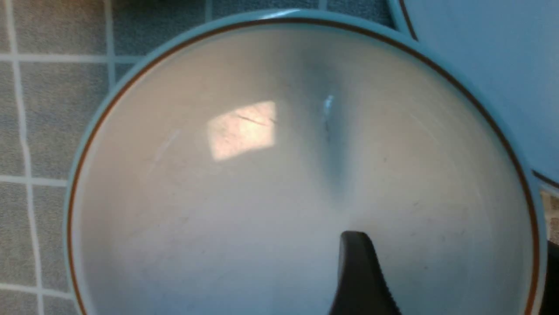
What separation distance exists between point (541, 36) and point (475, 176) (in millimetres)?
45

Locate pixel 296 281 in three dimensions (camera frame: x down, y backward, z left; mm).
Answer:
(38, -127, -5)

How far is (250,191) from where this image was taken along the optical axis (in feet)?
0.40

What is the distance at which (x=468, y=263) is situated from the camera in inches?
4.46

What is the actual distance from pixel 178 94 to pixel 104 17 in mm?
49

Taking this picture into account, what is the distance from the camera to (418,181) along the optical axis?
0.373ft

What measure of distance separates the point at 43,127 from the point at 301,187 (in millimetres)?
101

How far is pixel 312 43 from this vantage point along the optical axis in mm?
101

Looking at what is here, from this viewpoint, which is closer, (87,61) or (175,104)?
(175,104)

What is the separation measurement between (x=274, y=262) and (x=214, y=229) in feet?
0.07

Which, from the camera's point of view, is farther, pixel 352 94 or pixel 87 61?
pixel 87 61

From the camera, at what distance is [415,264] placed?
11.8 cm

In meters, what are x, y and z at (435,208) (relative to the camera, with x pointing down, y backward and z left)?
(0.013, -0.114, -0.045)

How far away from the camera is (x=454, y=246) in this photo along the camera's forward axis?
114mm

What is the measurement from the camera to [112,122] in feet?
0.38

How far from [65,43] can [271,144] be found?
85mm

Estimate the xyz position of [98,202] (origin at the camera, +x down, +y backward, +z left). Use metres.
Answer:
(0.012, -0.122, 0.056)

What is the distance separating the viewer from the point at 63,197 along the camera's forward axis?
0.501 feet

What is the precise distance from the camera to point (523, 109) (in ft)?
0.37

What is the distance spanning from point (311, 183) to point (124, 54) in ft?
0.26

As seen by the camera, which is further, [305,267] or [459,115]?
[305,267]
